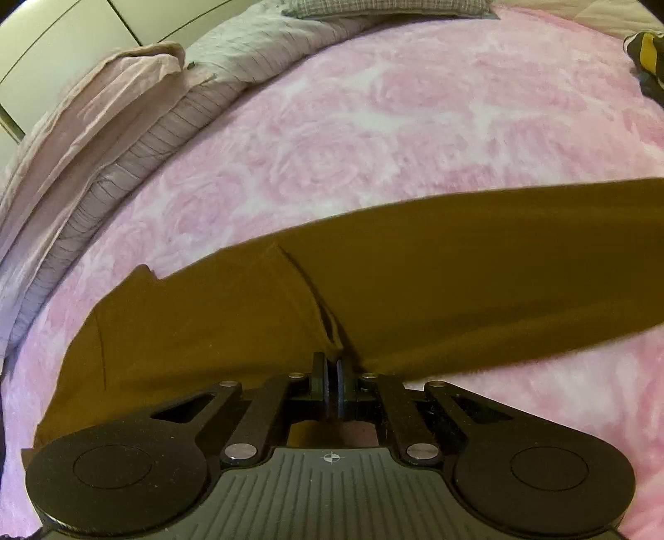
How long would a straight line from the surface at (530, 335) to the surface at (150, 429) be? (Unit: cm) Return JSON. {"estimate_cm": 15.7}
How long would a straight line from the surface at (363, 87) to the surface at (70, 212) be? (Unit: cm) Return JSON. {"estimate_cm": 49.7}
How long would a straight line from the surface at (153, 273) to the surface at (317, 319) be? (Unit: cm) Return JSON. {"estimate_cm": 22.2}
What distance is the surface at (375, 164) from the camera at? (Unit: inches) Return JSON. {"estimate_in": 9.8}
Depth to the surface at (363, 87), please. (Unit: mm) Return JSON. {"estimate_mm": 335}
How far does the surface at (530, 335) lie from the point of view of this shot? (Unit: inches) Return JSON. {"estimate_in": 5.0}
